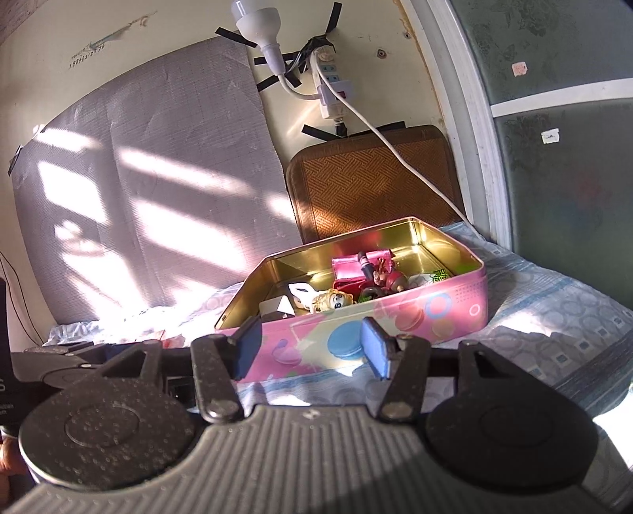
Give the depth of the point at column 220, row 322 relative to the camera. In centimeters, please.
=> Approx. 32.4 centimeters.
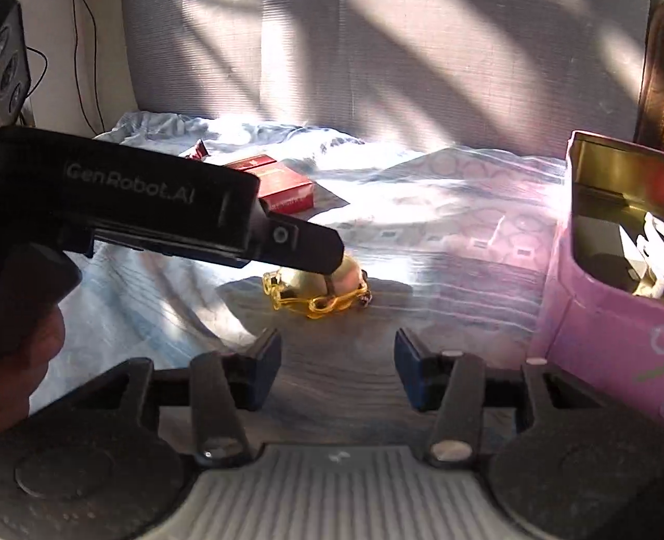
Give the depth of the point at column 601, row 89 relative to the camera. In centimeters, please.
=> Approx. 30.6 centimeters.
